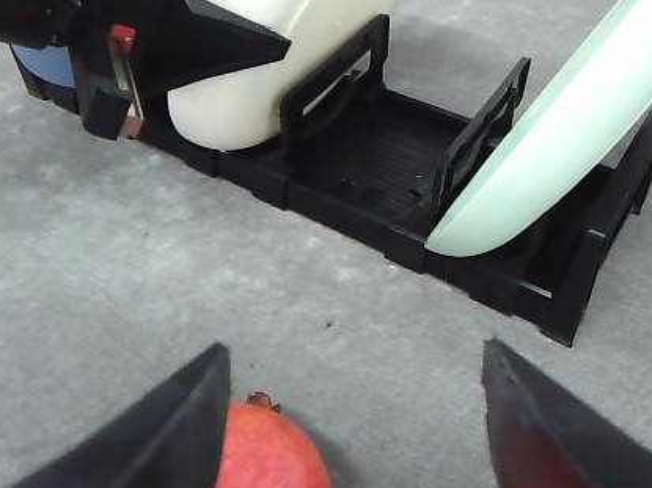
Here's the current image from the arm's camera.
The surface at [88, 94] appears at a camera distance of 29 cm.
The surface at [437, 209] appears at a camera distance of 36 cm.
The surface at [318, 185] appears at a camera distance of 42 cm.
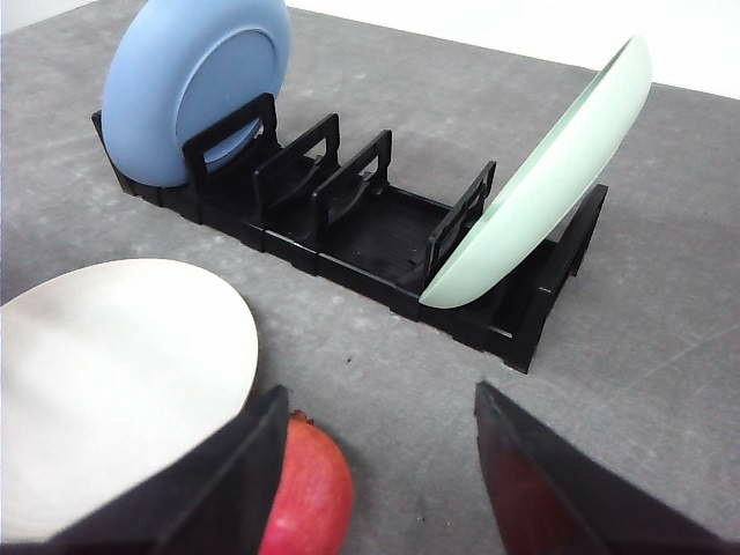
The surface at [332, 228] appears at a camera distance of 42 cm.
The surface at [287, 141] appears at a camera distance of 56 cm.
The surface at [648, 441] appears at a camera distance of 31 cm.
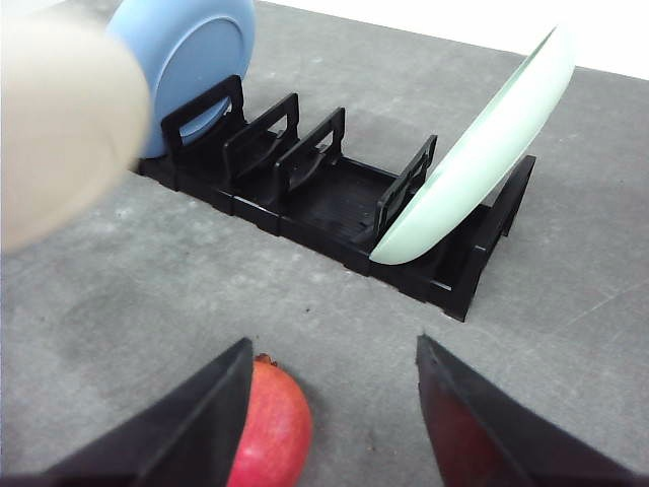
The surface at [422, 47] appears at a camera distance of 68 cm.
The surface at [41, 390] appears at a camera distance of 31 cm.
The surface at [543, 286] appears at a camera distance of 37 cm.
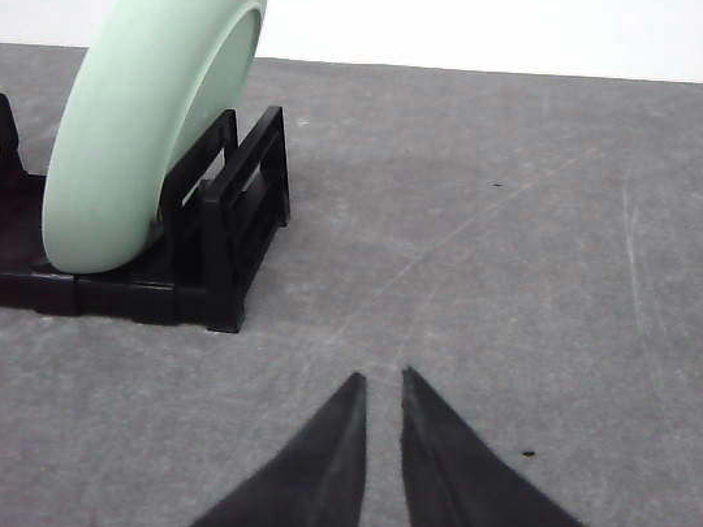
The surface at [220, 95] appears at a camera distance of 32 cm.
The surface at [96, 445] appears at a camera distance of 25 cm.
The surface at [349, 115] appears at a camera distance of 56 cm.
